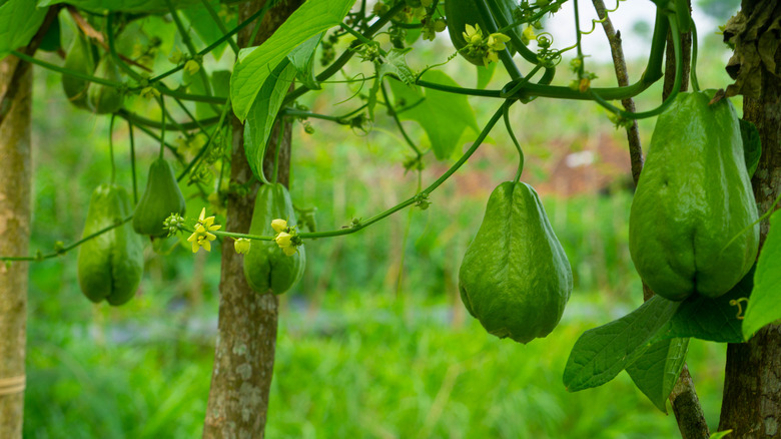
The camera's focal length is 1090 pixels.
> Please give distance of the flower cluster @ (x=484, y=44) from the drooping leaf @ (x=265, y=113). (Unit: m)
~0.192 meters
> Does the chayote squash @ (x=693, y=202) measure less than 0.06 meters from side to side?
No
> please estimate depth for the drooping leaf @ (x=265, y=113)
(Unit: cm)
~92.1 centimeters
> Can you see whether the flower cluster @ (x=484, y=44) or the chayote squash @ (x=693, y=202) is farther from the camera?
The flower cluster
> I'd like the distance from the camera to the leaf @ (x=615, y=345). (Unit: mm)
~893 millimeters
